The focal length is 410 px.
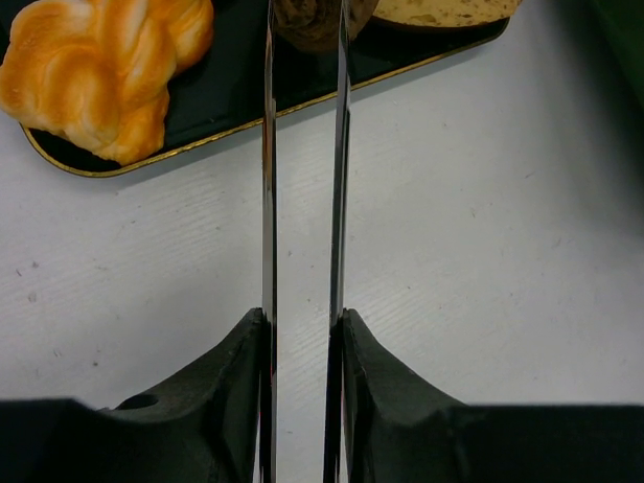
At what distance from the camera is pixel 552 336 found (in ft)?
1.003

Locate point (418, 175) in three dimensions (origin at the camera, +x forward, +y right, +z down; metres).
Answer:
(0.279, 0.067, -0.046)

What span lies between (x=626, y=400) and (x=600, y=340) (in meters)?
0.058

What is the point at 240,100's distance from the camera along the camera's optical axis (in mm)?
241

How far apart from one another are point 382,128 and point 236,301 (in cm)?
14.7

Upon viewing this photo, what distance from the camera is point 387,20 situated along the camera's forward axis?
0.822 feet

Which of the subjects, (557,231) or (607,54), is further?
(607,54)

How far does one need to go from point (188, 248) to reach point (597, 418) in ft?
0.724

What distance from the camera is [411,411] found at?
0.216 feet

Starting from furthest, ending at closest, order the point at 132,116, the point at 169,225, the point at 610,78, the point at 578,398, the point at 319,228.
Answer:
the point at 610,78
the point at 578,398
the point at 319,228
the point at 169,225
the point at 132,116

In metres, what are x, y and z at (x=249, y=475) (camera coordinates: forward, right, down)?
(0.098, -0.018, 0.057)

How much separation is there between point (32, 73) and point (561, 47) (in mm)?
367

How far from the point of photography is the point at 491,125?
30.1cm

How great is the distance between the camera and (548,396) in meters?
0.301

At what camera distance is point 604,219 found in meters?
0.331

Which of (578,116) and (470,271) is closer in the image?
(470,271)

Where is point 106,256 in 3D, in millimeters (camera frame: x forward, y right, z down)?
(217, -114, 8)

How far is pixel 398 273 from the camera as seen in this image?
270mm

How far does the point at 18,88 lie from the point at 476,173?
0.886 feet

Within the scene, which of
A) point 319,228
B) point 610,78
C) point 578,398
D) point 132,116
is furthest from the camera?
point 610,78

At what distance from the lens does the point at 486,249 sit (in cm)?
29.3

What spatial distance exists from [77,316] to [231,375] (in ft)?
0.536
